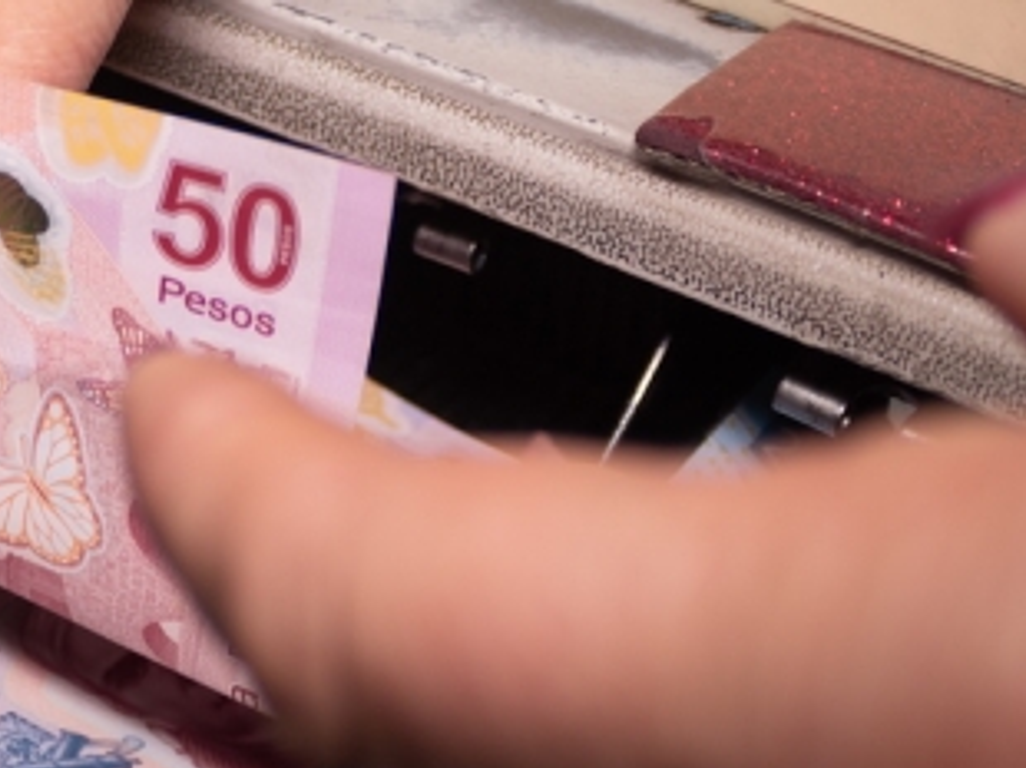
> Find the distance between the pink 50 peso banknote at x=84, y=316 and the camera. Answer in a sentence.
The distance from the camera to the pink 50 peso banknote at x=84, y=316 comes out to 35.6 cm.
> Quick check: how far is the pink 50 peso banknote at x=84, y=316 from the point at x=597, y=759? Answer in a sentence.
The point at x=597, y=759 lies at a distance from the pink 50 peso banknote at x=84, y=316 of about 17.2 cm.
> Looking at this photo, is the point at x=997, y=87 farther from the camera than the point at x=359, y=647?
Yes
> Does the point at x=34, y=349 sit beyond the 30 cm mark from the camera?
Yes
